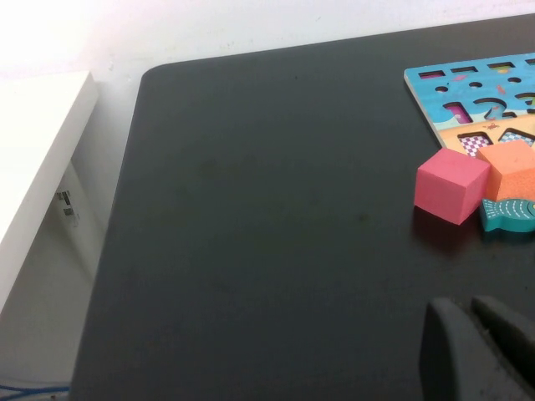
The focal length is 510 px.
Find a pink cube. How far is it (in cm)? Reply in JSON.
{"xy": [451, 185], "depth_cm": 34.7}
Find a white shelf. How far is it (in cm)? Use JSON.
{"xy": [43, 150], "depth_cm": 49.6}
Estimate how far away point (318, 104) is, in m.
0.516
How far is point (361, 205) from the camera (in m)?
0.391
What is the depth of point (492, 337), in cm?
9.4
